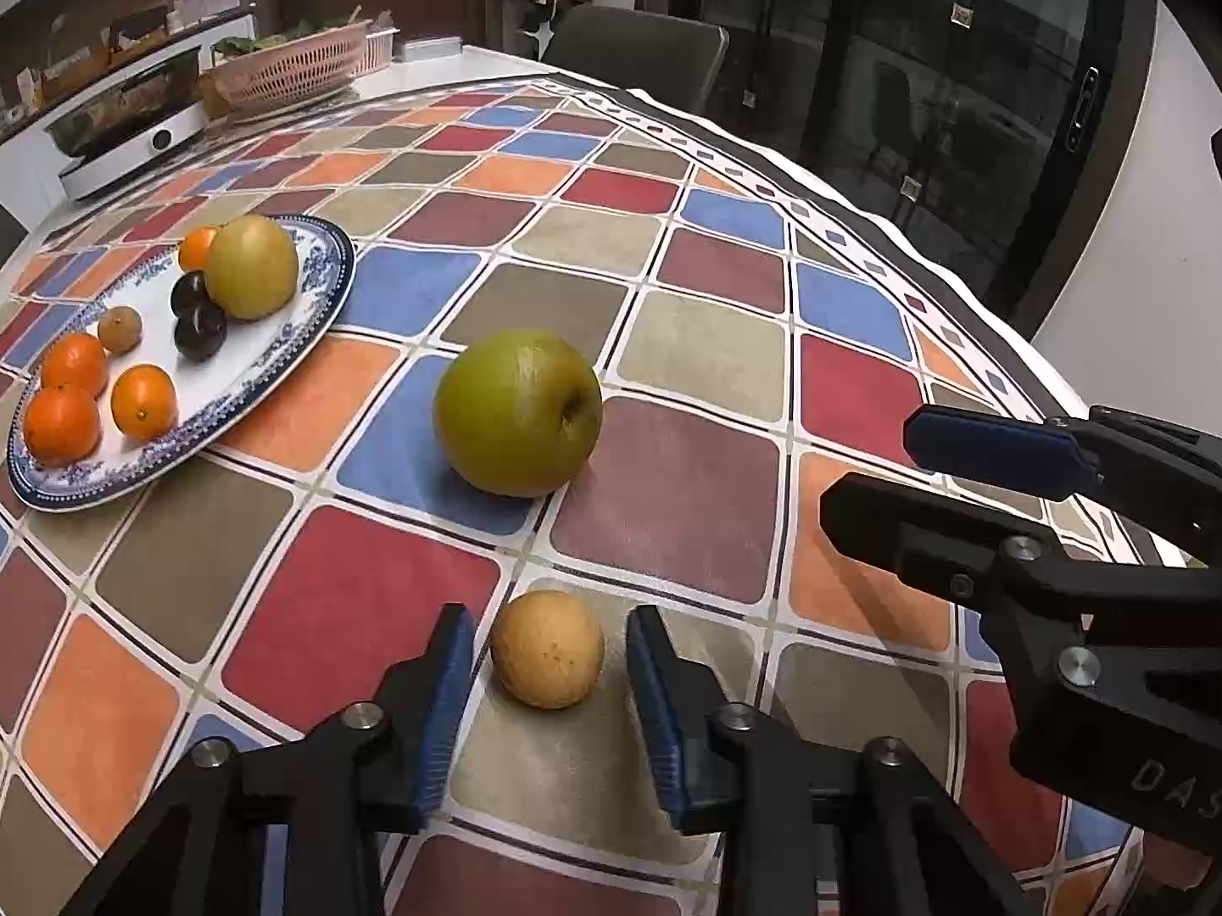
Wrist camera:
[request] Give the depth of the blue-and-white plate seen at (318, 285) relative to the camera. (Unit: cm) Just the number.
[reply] 21.1
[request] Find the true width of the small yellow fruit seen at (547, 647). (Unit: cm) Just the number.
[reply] 2.6
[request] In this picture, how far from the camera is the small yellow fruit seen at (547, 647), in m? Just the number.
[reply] 0.112
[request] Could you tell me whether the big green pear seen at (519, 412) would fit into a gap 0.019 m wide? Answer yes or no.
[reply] no
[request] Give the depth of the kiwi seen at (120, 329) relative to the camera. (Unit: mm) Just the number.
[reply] 191
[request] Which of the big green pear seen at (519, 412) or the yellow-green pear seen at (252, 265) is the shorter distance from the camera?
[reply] big green pear
